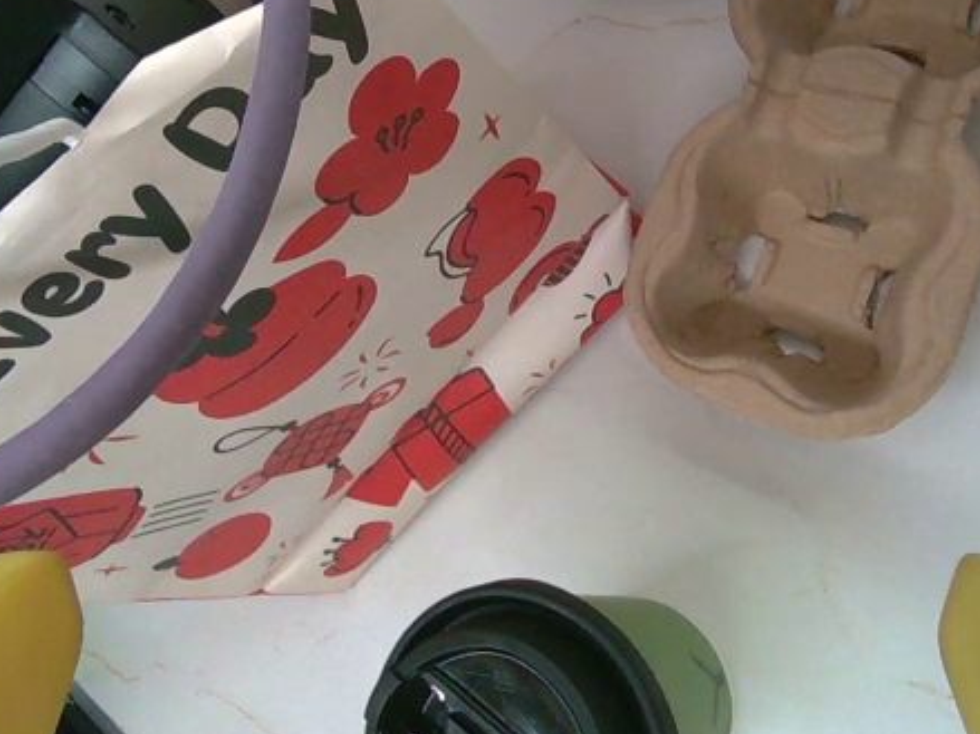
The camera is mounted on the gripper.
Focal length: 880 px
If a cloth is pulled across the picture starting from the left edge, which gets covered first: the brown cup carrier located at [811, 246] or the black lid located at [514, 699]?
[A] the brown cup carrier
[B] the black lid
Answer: B
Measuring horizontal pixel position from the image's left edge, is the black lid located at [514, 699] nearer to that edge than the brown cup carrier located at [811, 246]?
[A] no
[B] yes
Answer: B
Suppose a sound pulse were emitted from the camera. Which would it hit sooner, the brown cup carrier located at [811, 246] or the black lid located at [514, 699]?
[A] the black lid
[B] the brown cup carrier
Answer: A
